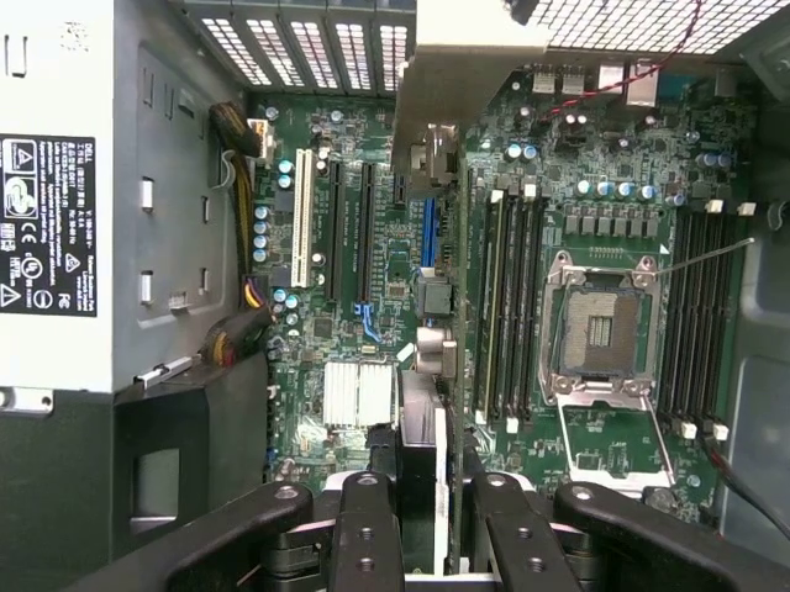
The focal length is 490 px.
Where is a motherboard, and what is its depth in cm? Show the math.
Location: (544, 258)
Endpoints: (253, 265), (736, 302)
Size in pixels = √((736 − 253)² + (302 − 265)²) = 484 px
True size ≈ 31.7 cm
Depth = focal length × true size / size in pixels = 490 × 31.7 / 484 = 32.1 cm
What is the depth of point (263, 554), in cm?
9.4
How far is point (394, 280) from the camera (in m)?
0.317
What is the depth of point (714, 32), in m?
0.246
